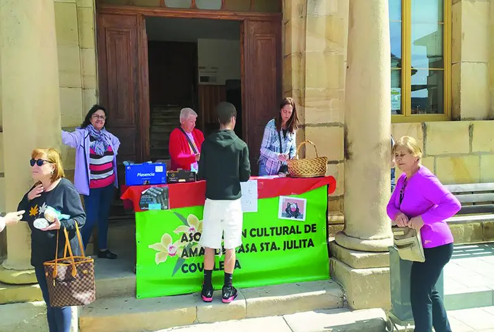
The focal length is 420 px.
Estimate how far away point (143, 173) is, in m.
4.031
